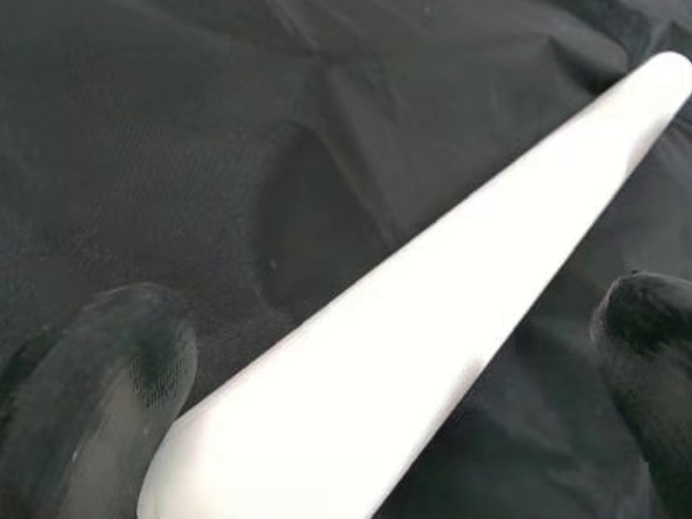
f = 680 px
### Tell me the distance from the viewpoint to point <594, 205>. Report lengths in cm.
19.8 cm

### How far does point <476, 271> sit from point <386, 514> (cm)?
5.6 cm

### Point <456, 10> and point <476, 271>: which one is nearer to the camera?
point <476, 271>

### What's the z-distance of point <469, 157> from the camera (cm)?
21.6 cm

### Taking depth into account, what's the distance between point <591, 504> and point <533, 273> (cm)?
5.5 cm

### Depth of point <591, 504> from the viewer (cm)?
15.5 cm

